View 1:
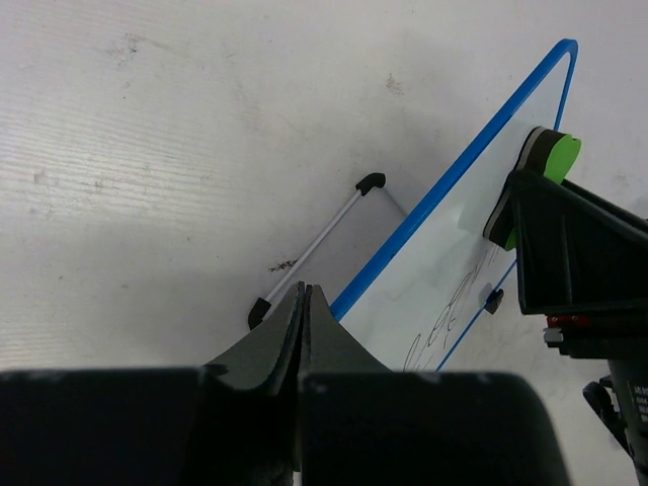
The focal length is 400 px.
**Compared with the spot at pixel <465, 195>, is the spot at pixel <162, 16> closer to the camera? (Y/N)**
N

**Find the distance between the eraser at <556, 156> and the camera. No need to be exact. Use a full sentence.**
In camera coordinates, the eraser at <556, 156> has a depth of 22 centimeters.

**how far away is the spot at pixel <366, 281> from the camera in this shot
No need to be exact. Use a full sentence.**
The spot at pixel <366, 281> is at a depth of 15 centimeters.

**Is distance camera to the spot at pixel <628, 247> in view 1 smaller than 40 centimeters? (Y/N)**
Y

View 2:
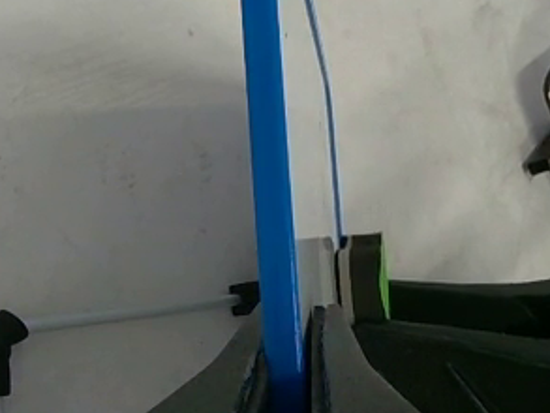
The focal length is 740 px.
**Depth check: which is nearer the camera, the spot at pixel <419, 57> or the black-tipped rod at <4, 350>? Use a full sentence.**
Between the black-tipped rod at <4, 350> and the spot at pixel <419, 57>, the nearer to the camera turns out to be the black-tipped rod at <4, 350>.

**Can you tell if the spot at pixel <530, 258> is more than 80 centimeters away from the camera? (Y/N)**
N

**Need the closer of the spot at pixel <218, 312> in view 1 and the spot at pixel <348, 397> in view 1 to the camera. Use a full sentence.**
Between the spot at pixel <218, 312> in view 1 and the spot at pixel <348, 397> in view 1, the lens is nearest to the spot at pixel <348, 397> in view 1.

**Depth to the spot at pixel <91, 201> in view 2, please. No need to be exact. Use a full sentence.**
Looking through the camera, the spot at pixel <91, 201> in view 2 is about 27 centimeters away.

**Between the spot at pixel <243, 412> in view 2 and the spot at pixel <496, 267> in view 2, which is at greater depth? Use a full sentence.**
When the spot at pixel <243, 412> in view 2 and the spot at pixel <496, 267> in view 2 are compared by camera distance, the farther is the spot at pixel <496, 267> in view 2.

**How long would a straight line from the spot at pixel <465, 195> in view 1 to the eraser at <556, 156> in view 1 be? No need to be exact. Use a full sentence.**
The estimated distance from the eraser at <556, 156> in view 1 to the spot at pixel <465, 195> in view 1 is 7 centimeters.

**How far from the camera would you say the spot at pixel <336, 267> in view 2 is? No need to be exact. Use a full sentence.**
From the lens, the spot at pixel <336, 267> in view 2 is about 26 centimeters away.

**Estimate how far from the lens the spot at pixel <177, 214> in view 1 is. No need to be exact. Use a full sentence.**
Relative to the camera, the spot at pixel <177, 214> in view 1 sits at a depth of 26 centimeters.

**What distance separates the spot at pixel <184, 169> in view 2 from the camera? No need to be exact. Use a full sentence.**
The depth of the spot at pixel <184, 169> in view 2 is 30 centimeters.

